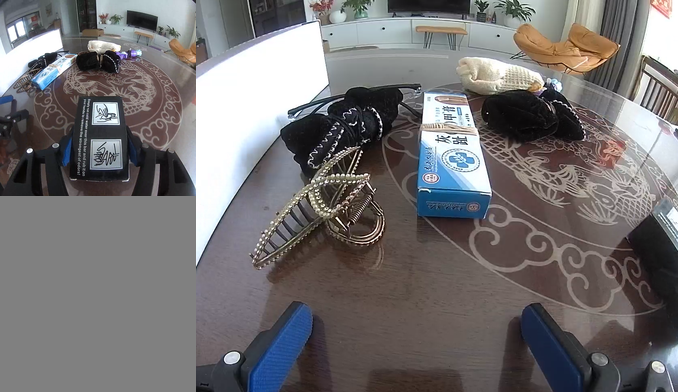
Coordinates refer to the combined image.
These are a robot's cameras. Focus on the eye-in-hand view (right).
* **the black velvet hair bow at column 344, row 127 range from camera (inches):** 6
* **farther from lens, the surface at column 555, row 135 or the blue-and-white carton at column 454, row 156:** surface at column 555, row 135
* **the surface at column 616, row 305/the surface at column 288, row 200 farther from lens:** surface at column 288, row 200
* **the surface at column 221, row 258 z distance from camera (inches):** 4
